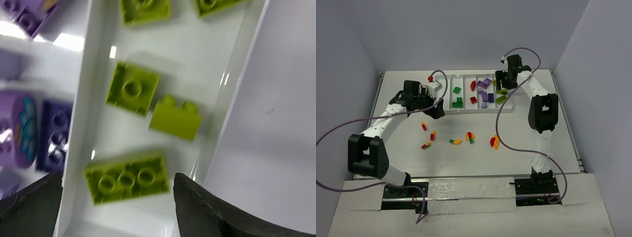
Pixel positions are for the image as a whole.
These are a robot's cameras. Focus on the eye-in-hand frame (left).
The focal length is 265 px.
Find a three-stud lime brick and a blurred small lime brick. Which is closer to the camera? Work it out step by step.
Three-stud lime brick: pixel (126, 178), depth ≈ 20.8 cm
Blurred small lime brick: pixel (174, 118), depth ≈ 17.6 cm
Compare the depths: 17.6 < 20.8
Answer: blurred small lime brick
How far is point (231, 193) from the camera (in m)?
0.22
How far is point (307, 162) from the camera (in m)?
0.20
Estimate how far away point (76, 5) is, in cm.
19.1
